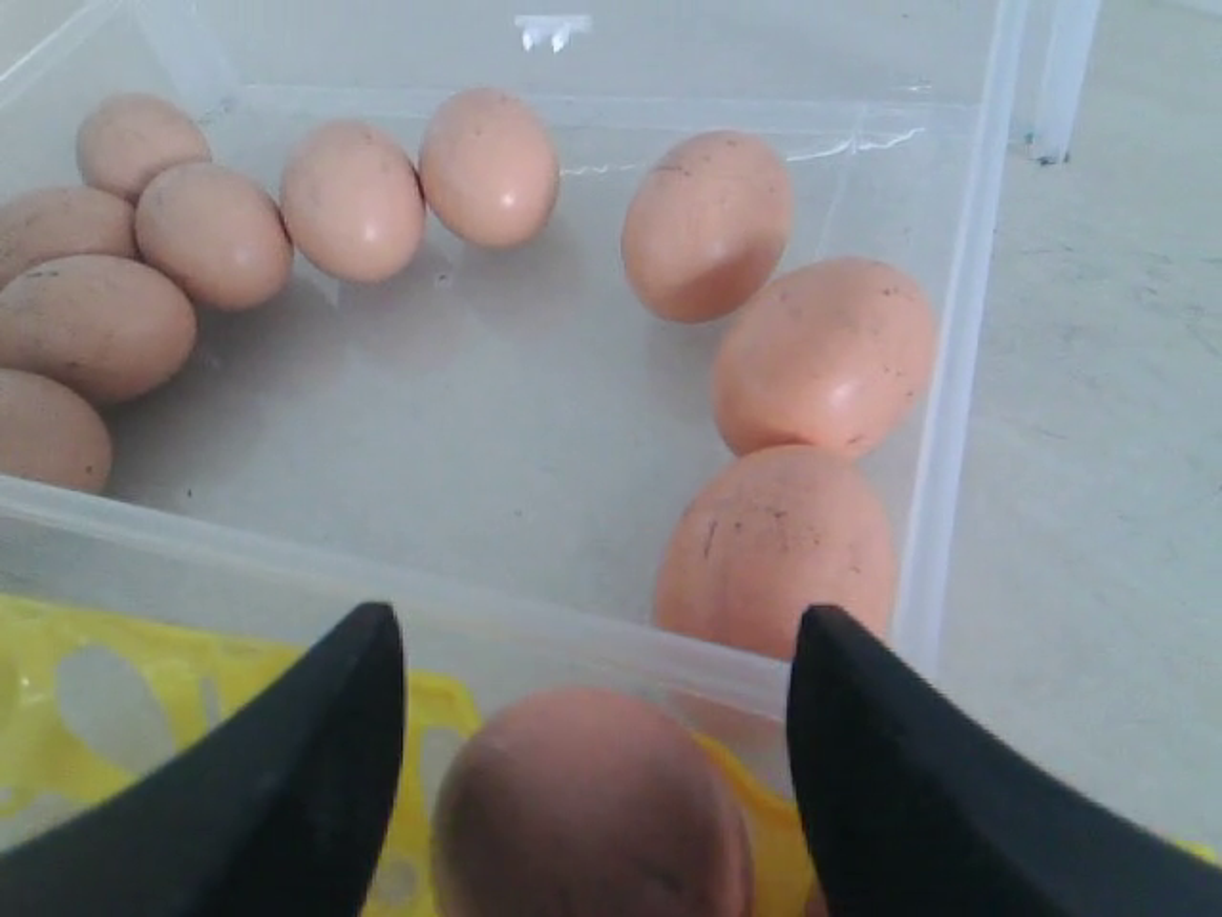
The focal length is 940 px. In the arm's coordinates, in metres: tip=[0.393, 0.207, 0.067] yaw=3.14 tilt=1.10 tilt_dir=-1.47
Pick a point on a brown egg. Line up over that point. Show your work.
Brown egg: pixel (592, 812)
Where the gripper would land: (614, 699)
Error right in the picture ≈ -0.003 m
Error up in the picture ≈ -0.016 m
Picture right, in the arm's axes = (cos(yaw), sin(yaw)) = (cos(3.14), sin(3.14)) = (-1.000, 0.002)
Picture up, in the arm's axes = (-sin(yaw), cos(yaw)) = (-0.002, -1.000)
Move = error right · picture right + error up · picture up = -0.003 · (-1.000, 0.002) + (-0.016) · (-0.002, -1.000) = (0.003, 0.016) m
Goal = tip + move = (0.393, 0.207) + (0.003, 0.016) = (0.396, 0.223) m
Distance to move = √(0.003² + 0.016²) = 0.016 m
Lined up to begin with (within 0.02 m)? 0.016 < 0.02, so yes
